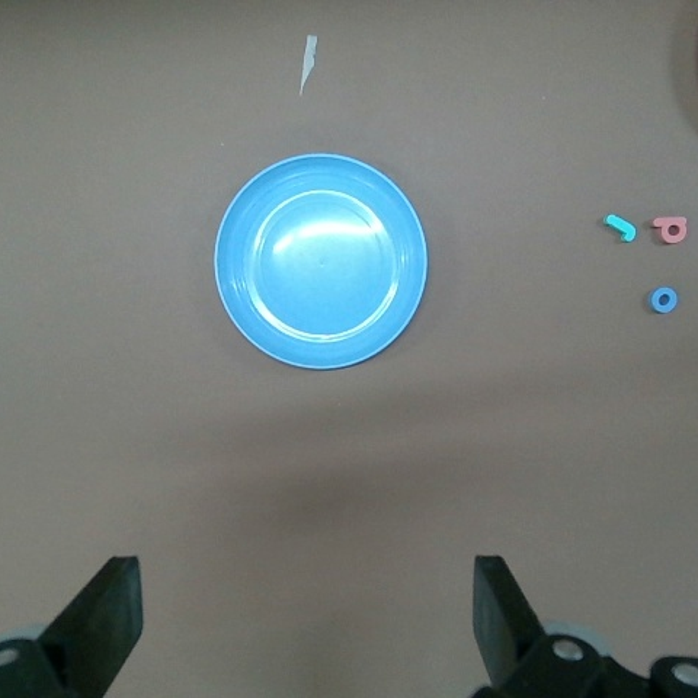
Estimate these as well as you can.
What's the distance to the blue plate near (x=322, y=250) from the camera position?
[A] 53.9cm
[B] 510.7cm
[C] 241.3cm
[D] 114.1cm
A
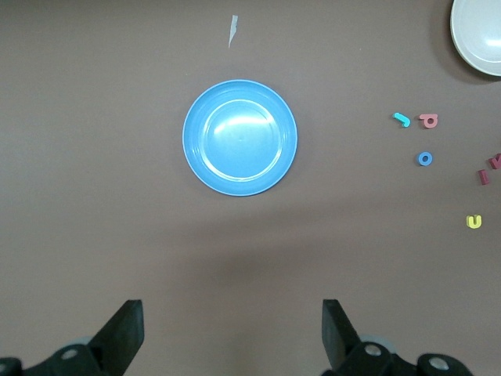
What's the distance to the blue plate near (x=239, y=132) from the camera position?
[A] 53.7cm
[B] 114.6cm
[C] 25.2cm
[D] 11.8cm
A
